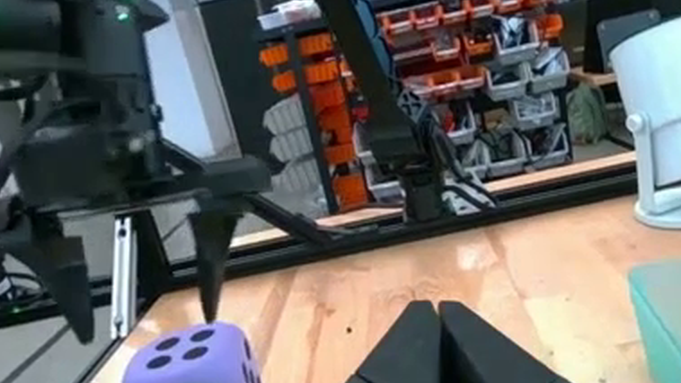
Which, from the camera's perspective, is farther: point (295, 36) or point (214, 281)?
point (295, 36)

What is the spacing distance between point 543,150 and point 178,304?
1.876m

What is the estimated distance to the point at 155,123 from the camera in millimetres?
374

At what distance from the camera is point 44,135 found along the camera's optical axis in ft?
1.059

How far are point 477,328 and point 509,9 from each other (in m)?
2.153

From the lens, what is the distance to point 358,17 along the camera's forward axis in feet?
1.985

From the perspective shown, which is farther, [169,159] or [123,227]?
[123,227]

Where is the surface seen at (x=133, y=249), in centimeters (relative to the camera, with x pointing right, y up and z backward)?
(-24.5, -6.9, -70.1)

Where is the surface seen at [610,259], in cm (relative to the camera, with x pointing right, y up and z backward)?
(25.5, -6.4, -52.7)

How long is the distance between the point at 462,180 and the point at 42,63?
1.653 ft

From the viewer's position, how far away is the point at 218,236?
0.367 m

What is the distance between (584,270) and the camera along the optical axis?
52.2 centimetres

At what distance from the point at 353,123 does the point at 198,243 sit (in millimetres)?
2432

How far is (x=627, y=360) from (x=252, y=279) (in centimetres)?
45.5

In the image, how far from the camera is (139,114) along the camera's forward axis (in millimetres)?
362

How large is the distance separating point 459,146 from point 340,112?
0.678m

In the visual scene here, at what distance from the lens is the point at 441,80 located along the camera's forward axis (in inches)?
87.83

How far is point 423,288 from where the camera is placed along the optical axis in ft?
1.877

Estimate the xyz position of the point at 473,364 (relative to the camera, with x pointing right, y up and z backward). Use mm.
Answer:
(18, -23, -75)

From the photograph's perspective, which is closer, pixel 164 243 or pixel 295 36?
pixel 164 243

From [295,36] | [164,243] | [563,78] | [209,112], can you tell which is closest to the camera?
[164,243]

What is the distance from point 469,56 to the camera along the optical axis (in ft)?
7.190

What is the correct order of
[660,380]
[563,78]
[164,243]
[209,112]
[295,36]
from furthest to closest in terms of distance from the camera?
[209,112] > [295,36] > [563,78] > [164,243] > [660,380]
